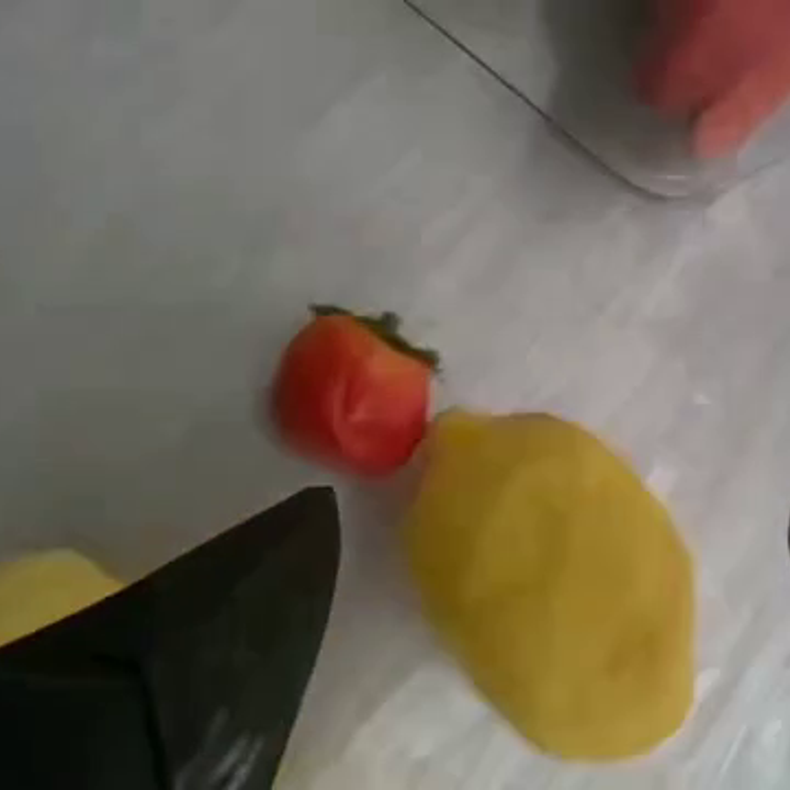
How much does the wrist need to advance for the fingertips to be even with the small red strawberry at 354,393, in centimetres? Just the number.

2.3

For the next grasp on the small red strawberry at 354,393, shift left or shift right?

left

